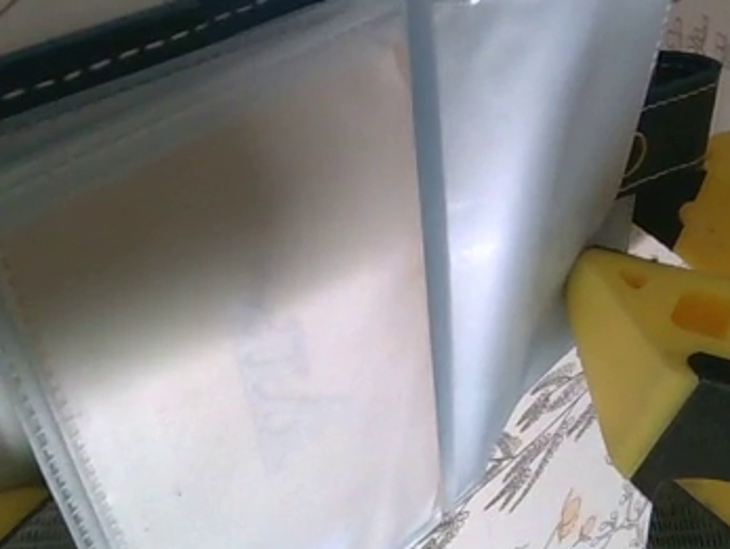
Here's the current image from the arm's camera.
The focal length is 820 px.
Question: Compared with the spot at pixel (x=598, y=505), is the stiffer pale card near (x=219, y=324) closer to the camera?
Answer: Yes

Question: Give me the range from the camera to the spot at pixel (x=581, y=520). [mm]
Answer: 246 millimeters

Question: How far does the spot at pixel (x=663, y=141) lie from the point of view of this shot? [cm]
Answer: 15.9 centimeters

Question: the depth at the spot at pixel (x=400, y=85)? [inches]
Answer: 3.9 inches

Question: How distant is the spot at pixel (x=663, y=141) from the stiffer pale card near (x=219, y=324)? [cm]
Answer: 10.4 centimeters

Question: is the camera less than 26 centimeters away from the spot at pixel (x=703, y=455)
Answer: Yes

